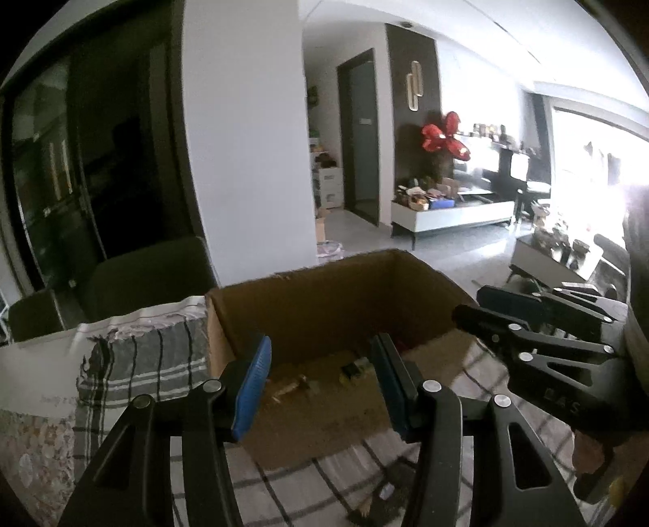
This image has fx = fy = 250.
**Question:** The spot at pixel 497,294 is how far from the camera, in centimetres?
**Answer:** 14.6 cm from the camera.

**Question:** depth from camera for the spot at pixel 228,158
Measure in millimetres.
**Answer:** It's roughly 1035 mm from the lens.

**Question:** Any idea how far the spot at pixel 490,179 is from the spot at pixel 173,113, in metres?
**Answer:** It's about 3.576 m.

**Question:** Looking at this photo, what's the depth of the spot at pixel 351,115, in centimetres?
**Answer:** 274.7 cm from the camera.

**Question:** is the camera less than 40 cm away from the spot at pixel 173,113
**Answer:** no

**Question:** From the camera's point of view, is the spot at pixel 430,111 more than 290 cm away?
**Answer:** no

